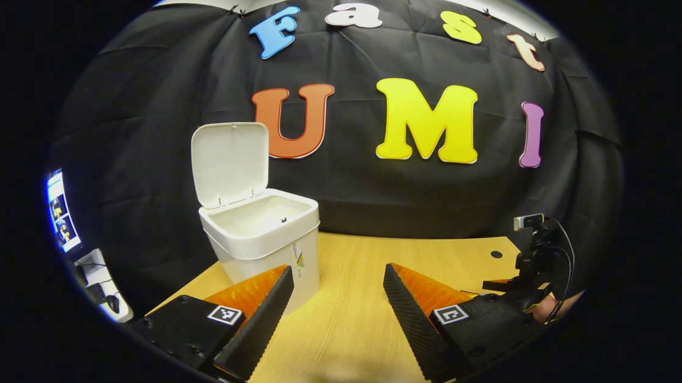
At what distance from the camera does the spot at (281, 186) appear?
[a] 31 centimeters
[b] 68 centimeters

[b]

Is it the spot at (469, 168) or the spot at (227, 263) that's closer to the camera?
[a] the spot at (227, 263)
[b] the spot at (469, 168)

[a]

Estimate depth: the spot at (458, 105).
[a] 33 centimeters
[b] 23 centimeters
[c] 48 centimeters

[c]

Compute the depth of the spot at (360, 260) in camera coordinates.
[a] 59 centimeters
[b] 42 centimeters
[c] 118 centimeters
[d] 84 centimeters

[a]

